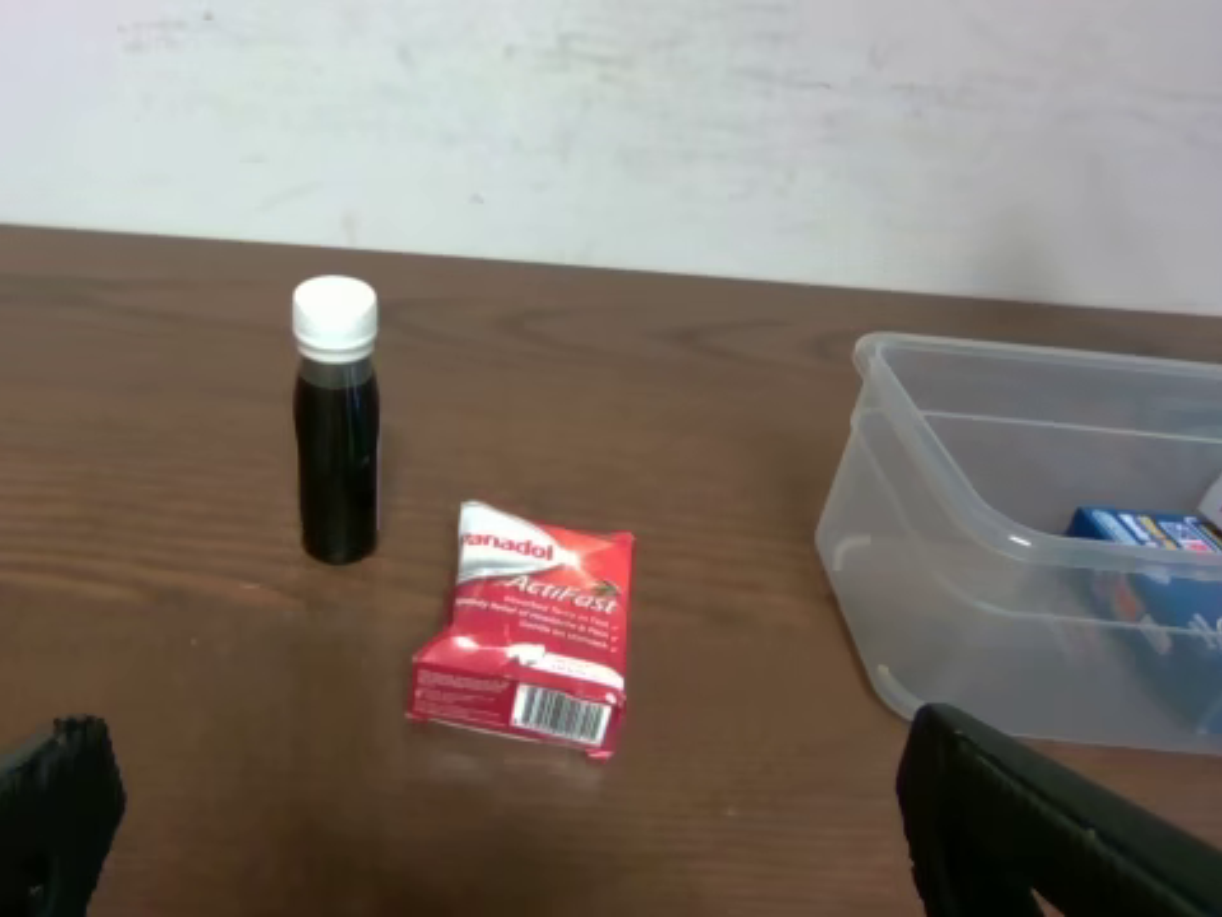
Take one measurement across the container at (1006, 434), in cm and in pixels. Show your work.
Real span ≈ 14.9 cm
Edge pixels: (1049, 736), (1084, 353)
Span in the image = sqrt((1084 - 1049)^2 + (736 - 353)^2) = 385 px
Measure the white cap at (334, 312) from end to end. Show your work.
Real span ≈ 3.0 cm
Edge pixels: (334, 276), (334, 362)
Span in the image = 362 - 276 = 86 px
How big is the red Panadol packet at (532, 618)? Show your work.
Real span ≈ 7.8 cm
Edge pixels: (509, 734), (552, 527)
Span in the image = sqrt((552 - 509)^2 + (734 - 527)^2) = 211 px
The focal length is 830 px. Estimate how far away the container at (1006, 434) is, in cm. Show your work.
Depth = focal length * real span / span in the image = 830 * 14.9 / 385 = 32.1 cm
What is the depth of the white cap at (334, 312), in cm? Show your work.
Depth = focal length * real span / span in the image = 830 * 3.0 / 86 = 29.0 cm
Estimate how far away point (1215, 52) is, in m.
0.534
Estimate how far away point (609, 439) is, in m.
0.433
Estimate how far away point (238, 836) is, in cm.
24.6
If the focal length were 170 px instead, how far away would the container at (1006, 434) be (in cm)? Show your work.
Depth = focal length * real span / span in the image = 170 * 14.9 / 385 = 6.6 cm
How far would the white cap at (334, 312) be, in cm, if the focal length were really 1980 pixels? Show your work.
Depth = focal length * real span / span in the image = 1980 * 3.0 / 86 = 69.1 cm
